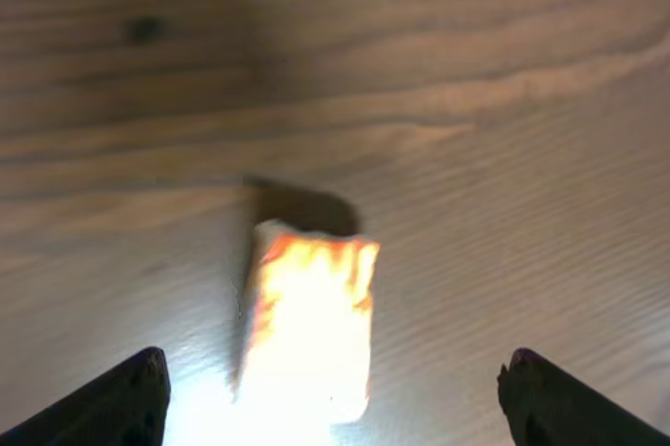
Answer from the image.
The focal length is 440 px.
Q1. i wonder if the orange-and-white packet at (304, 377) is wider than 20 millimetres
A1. yes

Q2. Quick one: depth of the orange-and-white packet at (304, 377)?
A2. 16.9 centimetres

